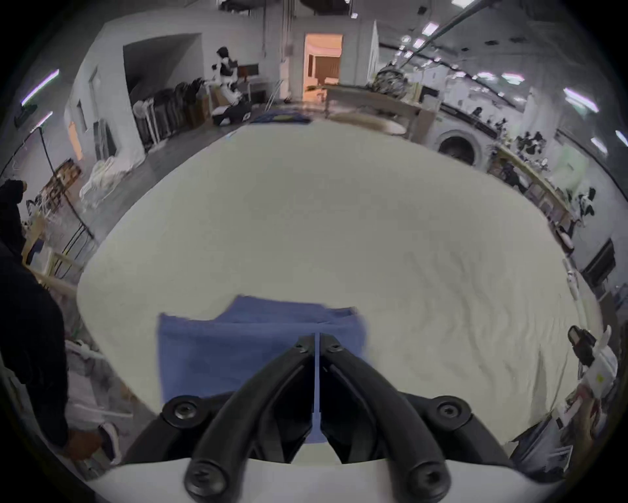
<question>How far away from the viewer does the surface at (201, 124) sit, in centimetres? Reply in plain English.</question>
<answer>Roughly 305.2 centimeters.</answer>
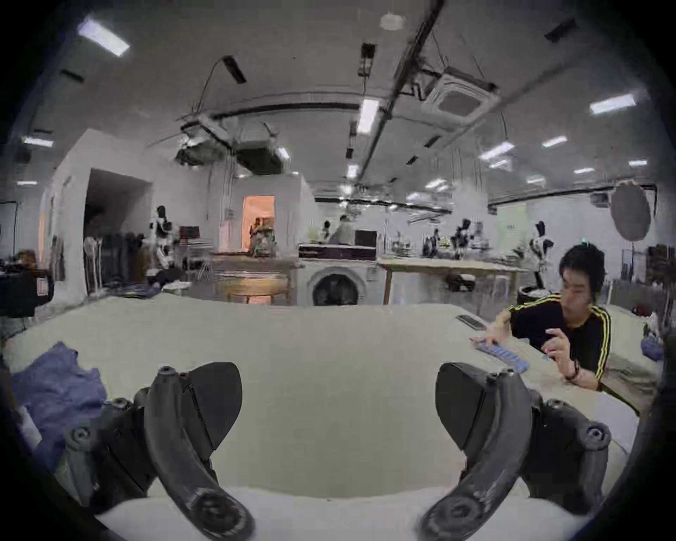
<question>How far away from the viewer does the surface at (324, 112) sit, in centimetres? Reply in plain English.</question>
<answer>Roughly 508.0 centimeters.</answer>
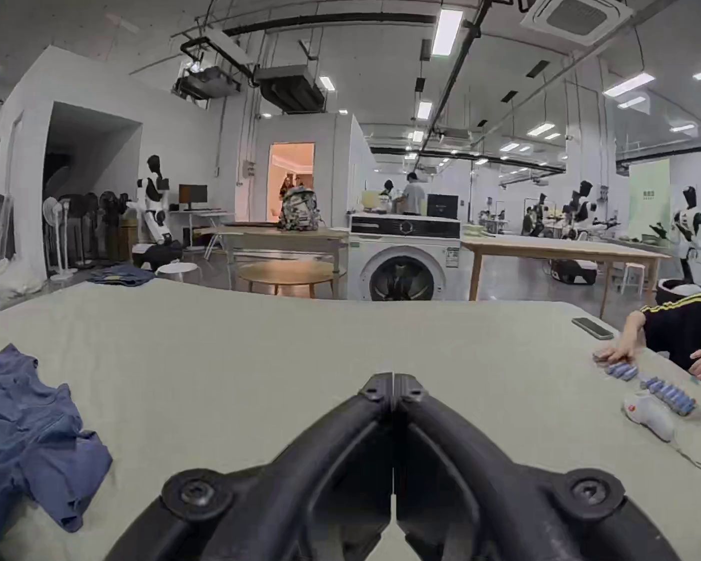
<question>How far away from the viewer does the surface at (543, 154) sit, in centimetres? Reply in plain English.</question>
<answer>Roughly 656.3 centimeters.</answer>
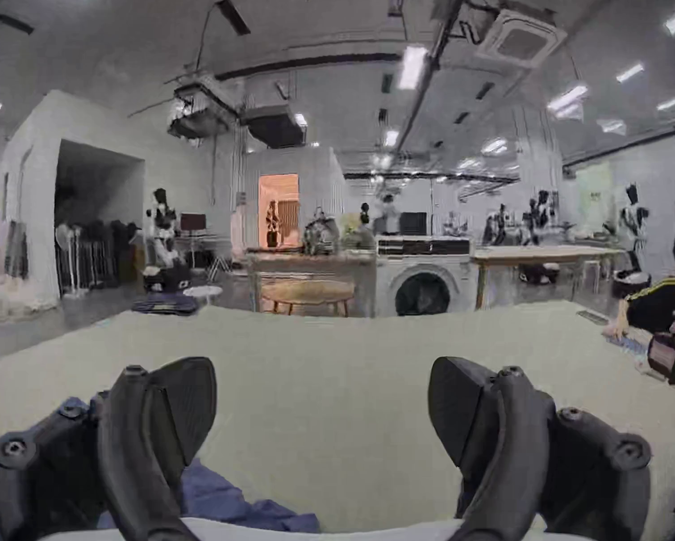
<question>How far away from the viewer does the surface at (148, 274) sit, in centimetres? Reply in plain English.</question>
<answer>Roughly 303.6 centimeters.</answer>
